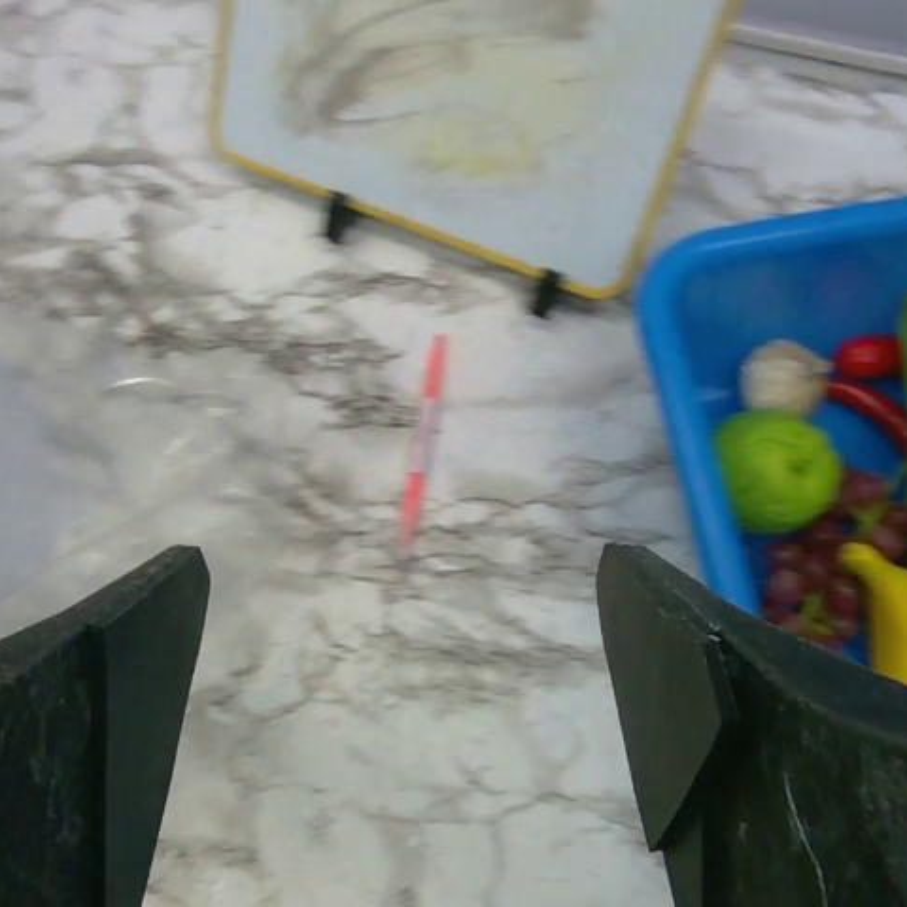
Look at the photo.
Prompt: In this wrist-cam shot, is the round green fruit seen at (777, 454) right of the fingers? Write 1 for yes and 0 for no.
Response: 1

Prompt: In this wrist-cam shot, is the red chili seen at (855, 395) right of the fingers? Write 1 for yes and 0 for no.
Response: 1

Prompt: How far must you still advance to be level with the red chili seen at (855, 395)? Reply in plain English.
Response: To be level with the red chili seen at (855, 395), the gripper must still advance 24.5 centimeters.

Prompt: if the hand moves 40 centimeters straight ahead, does it still fall short of the round green fruit seen at (777, 454)
Write 1 for yes and 0 for no.
Response: 0

